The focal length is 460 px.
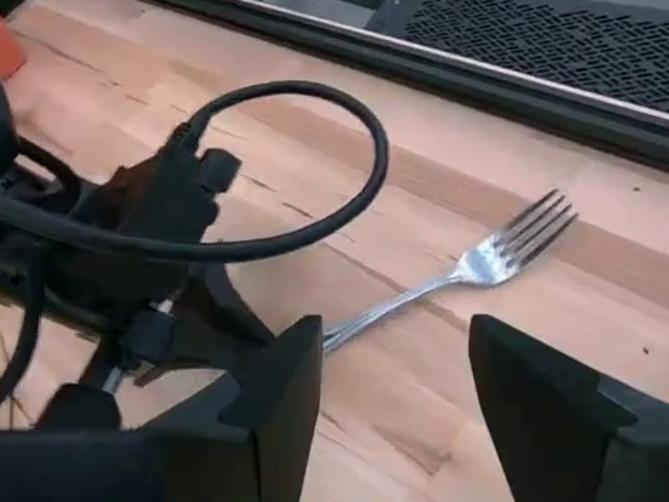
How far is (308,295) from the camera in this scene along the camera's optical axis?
0.293 meters

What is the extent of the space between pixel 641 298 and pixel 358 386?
159 mm

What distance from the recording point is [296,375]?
7.6 cm

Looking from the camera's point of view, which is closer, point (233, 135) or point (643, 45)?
point (233, 135)

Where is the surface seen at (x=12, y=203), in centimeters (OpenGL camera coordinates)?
(-9.7, 1.4, -14.3)

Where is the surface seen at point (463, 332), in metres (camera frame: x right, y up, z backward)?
(0.072, -0.045, -0.256)

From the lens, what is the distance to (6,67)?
50.6 centimetres

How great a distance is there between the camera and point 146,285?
8.05 inches

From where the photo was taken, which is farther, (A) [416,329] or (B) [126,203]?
(A) [416,329]

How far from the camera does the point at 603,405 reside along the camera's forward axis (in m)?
0.062

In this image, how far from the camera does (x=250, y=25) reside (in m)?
0.428

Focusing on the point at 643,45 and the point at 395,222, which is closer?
the point at 395,222

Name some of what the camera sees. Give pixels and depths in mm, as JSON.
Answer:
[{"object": "steel fork", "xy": [492, 259], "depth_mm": 269}]

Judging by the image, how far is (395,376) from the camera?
0.255 meters

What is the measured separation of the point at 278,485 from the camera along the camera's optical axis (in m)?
0.067

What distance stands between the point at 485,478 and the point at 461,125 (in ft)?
0.733

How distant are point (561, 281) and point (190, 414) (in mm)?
241

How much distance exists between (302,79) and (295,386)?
1.160 feet
